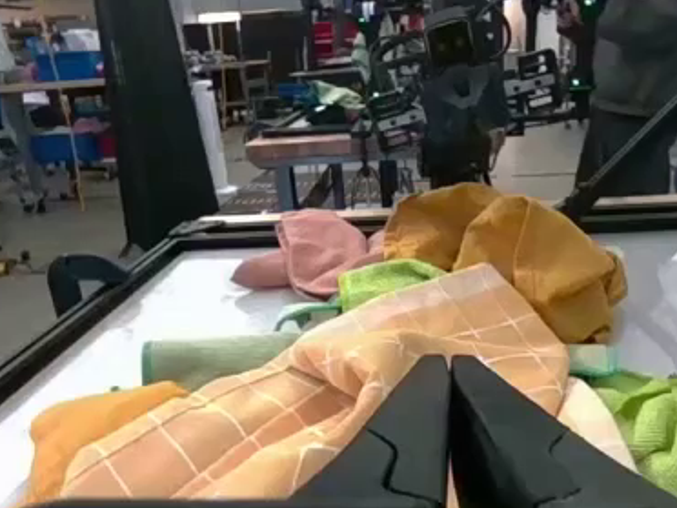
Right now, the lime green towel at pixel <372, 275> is 37.5 cm from the gripper tips.
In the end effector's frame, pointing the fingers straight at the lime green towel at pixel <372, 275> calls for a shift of 3.4 cm left and 10.4 cm down.
